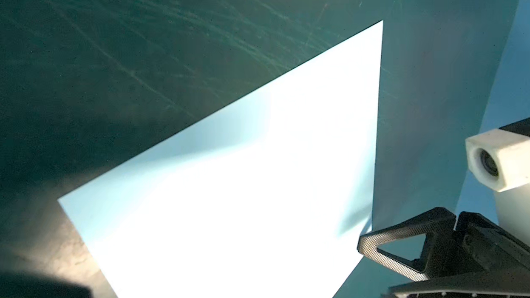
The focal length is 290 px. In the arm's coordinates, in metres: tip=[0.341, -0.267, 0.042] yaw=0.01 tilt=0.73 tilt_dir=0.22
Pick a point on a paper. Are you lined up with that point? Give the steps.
Paper: pixel (219, 228)
Spot straight below the gripper: (189, 240)
Gap right in the image ≈ 0.015 m
Gap up in the image ≈ -0.001 m
Image right, in the arm's axes = (cos(yaw), sin(yaw)) = (cos(0.01), sin(0.01)) = (1.000, 0.010)
Image up, in the arm's axes = (-sin(yaw), cos(yaw)) = (-0.010, 1.000)
Move = gap right × image right + gap up × image up = 0.015 × (1.000, 0.010) + (-0.001) × (-0.010, 1.000) = (0.015, -0.001) m
New position = tip + move = (0.341, -0.267) + (0.015, -0.001) = (0.356, -0.268) m
Length of the move = √(0.015² + (-0.001)²) = 0.015 m
Lined up (within 0.02 m)? 0.015 < 0.02, so yes
